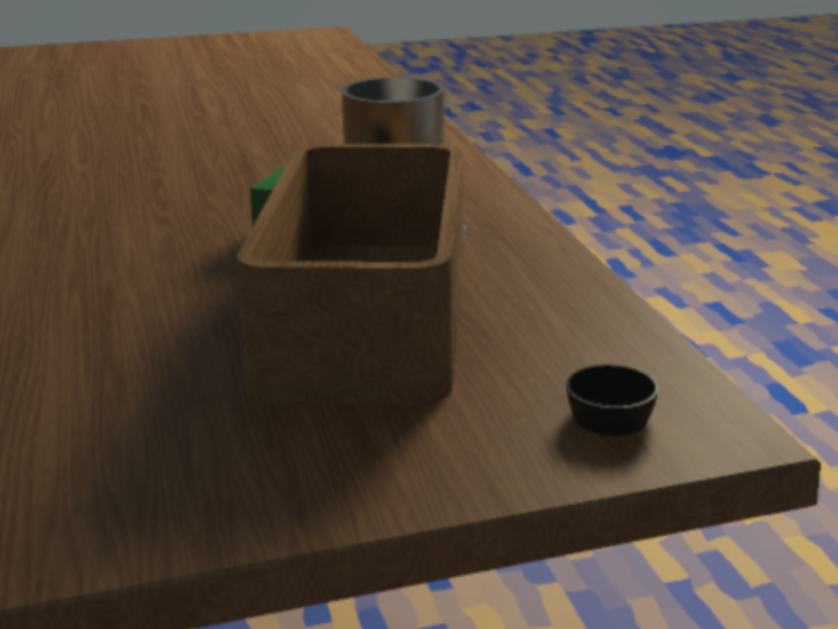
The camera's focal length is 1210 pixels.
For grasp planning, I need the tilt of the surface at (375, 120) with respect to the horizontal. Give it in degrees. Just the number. 90
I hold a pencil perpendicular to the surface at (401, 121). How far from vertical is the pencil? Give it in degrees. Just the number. 90
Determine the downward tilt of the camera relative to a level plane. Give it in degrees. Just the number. 25
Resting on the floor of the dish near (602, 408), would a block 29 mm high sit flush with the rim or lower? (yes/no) No.
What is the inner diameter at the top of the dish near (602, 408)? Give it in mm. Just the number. 49
